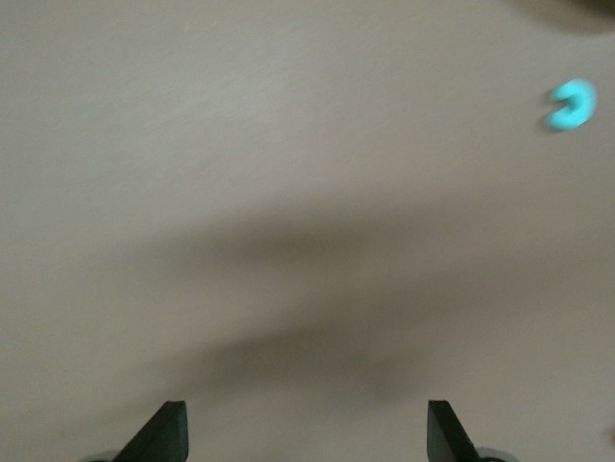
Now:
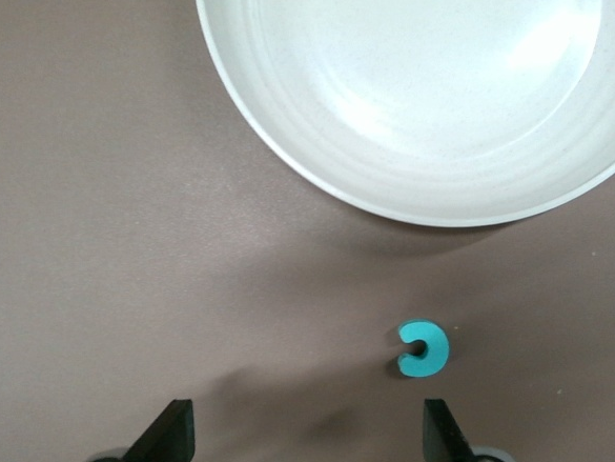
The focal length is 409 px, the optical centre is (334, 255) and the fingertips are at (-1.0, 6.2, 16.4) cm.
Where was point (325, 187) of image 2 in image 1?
out of view
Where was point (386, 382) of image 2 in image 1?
[536, 139]
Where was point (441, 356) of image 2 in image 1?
[590, 107]
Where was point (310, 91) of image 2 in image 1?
out of view
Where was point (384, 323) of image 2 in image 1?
[542, 84]
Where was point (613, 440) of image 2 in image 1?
out of view
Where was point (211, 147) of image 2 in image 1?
out of view
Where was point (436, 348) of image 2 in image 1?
[587, 102]
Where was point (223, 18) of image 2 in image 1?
out of view
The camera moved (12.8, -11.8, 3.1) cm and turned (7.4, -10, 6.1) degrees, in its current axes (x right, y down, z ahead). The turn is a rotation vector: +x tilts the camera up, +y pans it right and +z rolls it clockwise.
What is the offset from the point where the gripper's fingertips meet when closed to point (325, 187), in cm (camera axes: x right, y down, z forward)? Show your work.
In image 1: out of view, so can't triangulate
Depth by eye ~ 15.4 cm
Right of the camera = (x - centre x) * depth / focal length = (325 - 334) * 15.4 / 409 = -0.3 cm
Down from the camera = (y - centre y) * depth / focal length = (187 - 255) * 15.4 / 409 = -2.6 cm
Offset = (right, down, depth) - fingertips = (-0.3, -2.6, 15.4) - (-1.0, 6.2, 16.4) = (0.7, -8.8, -1.0) cm
Would closing now pinch that exact spot? no
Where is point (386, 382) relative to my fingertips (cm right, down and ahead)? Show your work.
In image 1: (536, 139)
Lens distortion: small
Without the rotation = (536, 139) rotated by (-7.4, 10, -6.1) degrees = (613, 159)
Parallax in x = 613 - 386 = 227 px
Pixels from centre = 613 - 334 = 279 px
Depth = (focal length * move right - pixels from centre * move ahead) / parallax = (409 * 12.8 - 279 * 3.1) / 227 = (5235.2 - 864.9) / 227 = 4370.3 / 227 = 19.3 cm
Right of the camera = (x - centre x) * depth / focal length = (386 - 334) * 19.3 / 409 = 2.5 cm
Down from the camera = (y - centre y) * depth / focal length = (382 - 255) * 19.3 / 409 = 6.0 cm
Offset = (right, down, depth) - fingertips = (2.5, 6.0, 19.3) - (-1.0, 6.2, 16.4) = (3.5, -0.2, 2.9) cm
Would closing now pinch that exact spot? no
